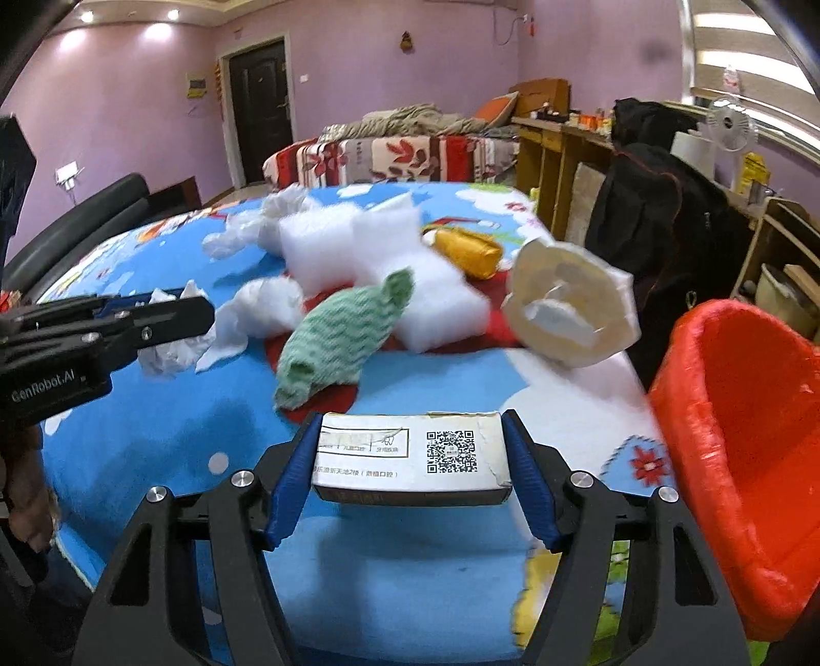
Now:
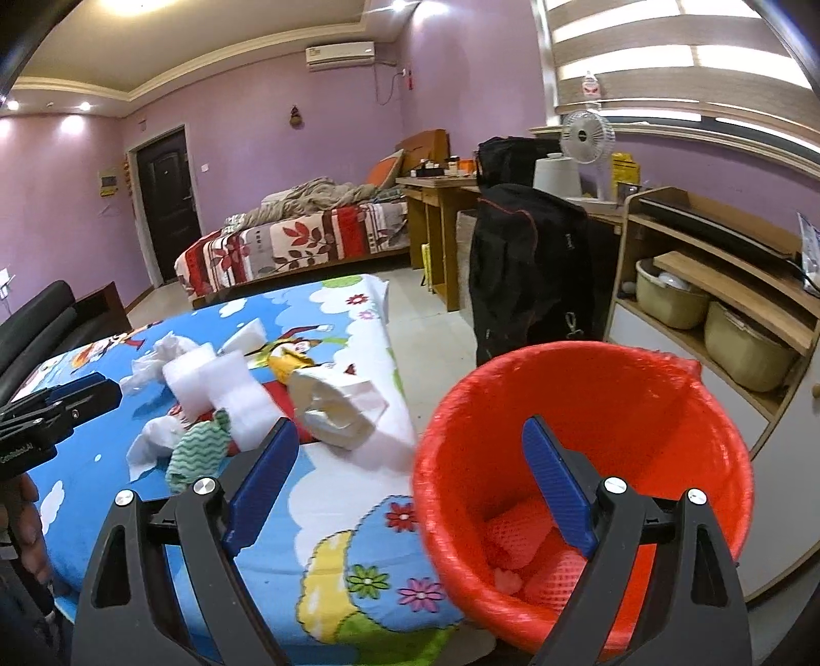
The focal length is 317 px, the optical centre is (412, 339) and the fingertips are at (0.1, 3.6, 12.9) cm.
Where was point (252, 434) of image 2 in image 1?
[442, 320]
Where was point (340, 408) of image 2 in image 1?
[591, 305]
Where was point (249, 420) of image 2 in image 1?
[438, 299]
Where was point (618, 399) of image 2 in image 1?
[778, 384]
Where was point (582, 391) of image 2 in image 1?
[755, 365]
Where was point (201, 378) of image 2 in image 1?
[355, 233]
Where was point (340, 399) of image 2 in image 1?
[600, 291]
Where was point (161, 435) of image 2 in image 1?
[274, 301]
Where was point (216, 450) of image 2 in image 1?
[374, 335]
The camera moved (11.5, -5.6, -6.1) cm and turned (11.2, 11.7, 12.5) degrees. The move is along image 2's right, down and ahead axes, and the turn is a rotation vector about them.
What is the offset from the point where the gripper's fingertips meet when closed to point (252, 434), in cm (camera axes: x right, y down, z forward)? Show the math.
Match in image 1: (442, 320)
Lens distortion: too large to triangulate
Depth by eye: about 23.4 cm
Right of the camera: about -13.4 cm
Down from the camera: about 8.1 cm
Offset = (right, down, depth) - fingertips = (-13.4, 8.1, 23.4) - (0.1, 3.6, 12.9) = (-13.5, 4.5, 10.5) cm
Between the fingers? no
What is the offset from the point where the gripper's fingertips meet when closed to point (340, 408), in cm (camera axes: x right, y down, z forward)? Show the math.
Match in image 1: (591, 305)
Lens distortion: too large to triangulate
Depth by eye: about 22.4 cm
Right of the camera: about -5.3 cm
Down from the camera: about 5.1 cm
Offset = (right, down, depth) - fingertips = (-5.3, 5.1, 22.4) - (0.1, 3.6, 12.9) = (-5.4, 1.5, 9.5) cm
Between the fingers? no
